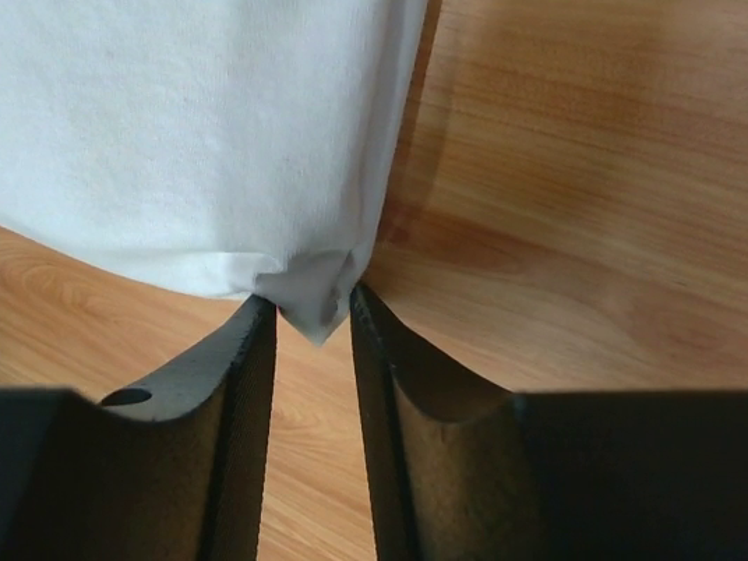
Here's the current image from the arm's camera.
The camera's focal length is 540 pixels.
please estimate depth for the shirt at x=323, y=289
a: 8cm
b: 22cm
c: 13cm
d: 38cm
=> c
